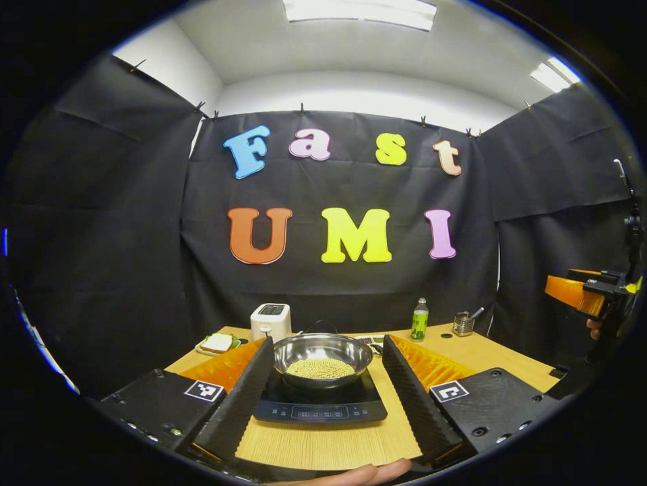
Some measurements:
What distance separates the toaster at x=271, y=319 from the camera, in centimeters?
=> 63.1 cm
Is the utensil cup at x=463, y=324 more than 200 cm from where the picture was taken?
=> no
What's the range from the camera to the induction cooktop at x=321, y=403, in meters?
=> 0.319 m
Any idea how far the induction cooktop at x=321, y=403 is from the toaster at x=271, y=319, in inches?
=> 14.2 in
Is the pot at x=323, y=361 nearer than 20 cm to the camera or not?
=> no
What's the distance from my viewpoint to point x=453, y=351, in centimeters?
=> 54.1 cm
